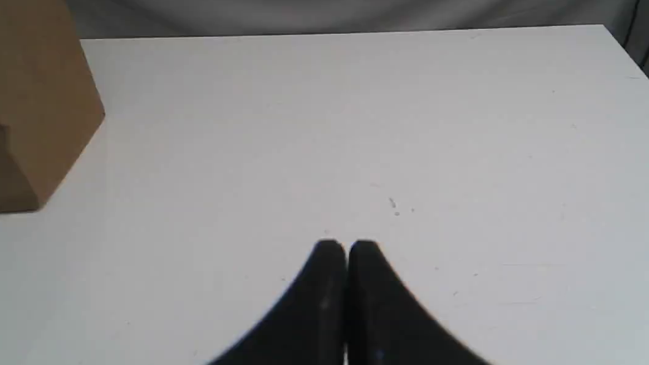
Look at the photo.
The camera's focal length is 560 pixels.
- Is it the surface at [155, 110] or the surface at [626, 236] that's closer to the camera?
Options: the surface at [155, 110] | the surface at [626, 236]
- the surface at [626, 236]
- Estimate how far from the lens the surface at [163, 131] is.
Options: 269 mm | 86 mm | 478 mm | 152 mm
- 478 mm
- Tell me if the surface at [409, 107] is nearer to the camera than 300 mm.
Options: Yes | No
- No
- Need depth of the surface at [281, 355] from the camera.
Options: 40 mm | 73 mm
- 73 mm
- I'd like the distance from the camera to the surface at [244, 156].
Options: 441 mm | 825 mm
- 441 mm
